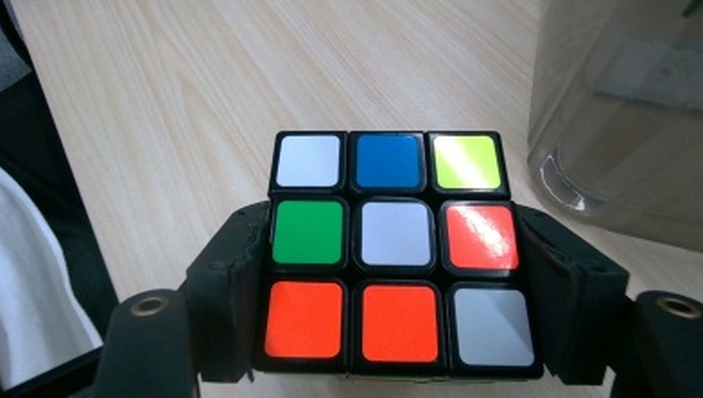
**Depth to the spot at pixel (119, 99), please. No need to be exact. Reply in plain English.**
Somewhere near 21 cm.

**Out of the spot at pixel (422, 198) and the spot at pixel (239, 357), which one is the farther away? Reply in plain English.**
The spot at pixel (422, 198) is the farther one.

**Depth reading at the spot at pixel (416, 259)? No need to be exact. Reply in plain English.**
Estimated at 9 cm.

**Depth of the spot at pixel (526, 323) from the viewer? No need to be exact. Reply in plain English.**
I'd say 8 cm.

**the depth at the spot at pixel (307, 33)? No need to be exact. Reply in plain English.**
Estimated at 22 cm.

